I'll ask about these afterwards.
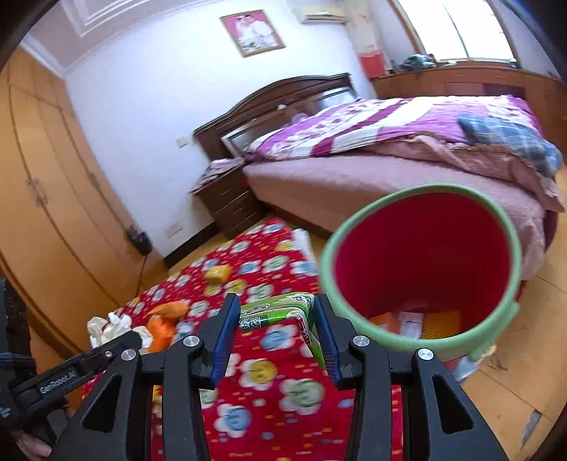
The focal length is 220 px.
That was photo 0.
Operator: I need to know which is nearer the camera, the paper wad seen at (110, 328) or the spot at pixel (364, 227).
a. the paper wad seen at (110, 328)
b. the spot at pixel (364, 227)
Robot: a.
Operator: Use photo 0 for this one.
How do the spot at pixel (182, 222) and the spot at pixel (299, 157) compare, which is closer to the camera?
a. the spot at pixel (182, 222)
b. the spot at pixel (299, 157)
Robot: b.
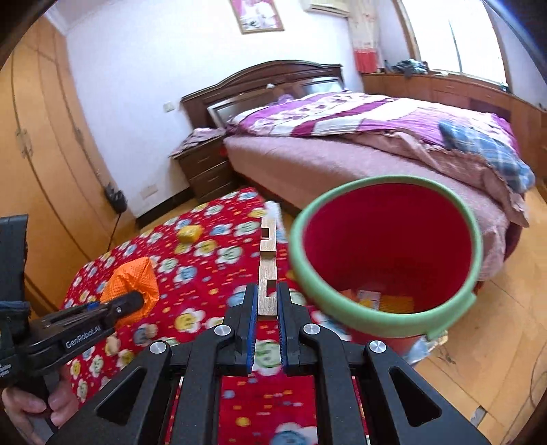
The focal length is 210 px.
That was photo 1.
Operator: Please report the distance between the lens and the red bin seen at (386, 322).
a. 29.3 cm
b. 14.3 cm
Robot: b.
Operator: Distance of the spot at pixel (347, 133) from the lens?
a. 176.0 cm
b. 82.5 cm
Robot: b.
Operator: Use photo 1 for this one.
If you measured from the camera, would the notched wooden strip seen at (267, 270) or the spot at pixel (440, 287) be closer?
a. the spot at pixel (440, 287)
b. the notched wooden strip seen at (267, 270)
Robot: b.
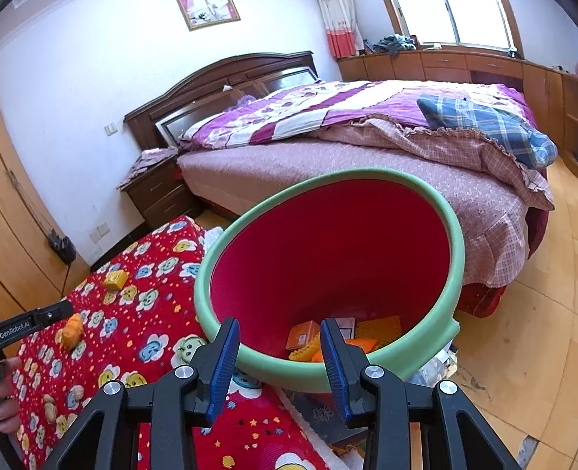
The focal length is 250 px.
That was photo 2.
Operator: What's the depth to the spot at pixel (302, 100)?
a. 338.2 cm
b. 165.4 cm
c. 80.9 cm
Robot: b.
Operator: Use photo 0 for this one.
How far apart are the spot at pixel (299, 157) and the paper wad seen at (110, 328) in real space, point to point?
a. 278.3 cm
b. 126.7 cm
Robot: b.
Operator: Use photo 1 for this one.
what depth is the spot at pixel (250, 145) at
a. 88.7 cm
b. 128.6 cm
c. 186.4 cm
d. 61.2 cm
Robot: b.
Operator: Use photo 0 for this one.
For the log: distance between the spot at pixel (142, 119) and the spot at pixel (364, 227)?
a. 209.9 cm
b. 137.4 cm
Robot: a.
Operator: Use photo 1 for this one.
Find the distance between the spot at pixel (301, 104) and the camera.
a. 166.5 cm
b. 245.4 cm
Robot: a.
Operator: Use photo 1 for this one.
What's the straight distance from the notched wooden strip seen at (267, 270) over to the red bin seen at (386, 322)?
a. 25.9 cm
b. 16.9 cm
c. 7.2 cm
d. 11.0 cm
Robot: d.
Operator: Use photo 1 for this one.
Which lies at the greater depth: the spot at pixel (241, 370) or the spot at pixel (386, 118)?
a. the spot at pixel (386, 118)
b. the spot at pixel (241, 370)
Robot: a.
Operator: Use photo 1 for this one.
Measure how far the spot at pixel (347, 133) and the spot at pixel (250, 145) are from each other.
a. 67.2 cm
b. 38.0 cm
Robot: a.
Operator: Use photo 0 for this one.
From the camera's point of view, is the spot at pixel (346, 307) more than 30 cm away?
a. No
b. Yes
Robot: a.
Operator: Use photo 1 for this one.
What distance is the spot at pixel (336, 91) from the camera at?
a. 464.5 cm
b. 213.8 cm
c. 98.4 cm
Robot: b.
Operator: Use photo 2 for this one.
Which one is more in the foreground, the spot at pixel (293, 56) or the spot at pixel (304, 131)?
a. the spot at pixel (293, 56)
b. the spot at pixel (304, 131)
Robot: b.
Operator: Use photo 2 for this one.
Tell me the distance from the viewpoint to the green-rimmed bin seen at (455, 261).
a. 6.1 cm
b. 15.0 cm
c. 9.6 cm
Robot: b.
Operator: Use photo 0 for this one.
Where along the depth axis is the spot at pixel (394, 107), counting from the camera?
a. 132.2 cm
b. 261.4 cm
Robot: a.
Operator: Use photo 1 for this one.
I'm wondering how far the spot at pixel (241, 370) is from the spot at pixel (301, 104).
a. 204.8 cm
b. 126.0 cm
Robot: a.
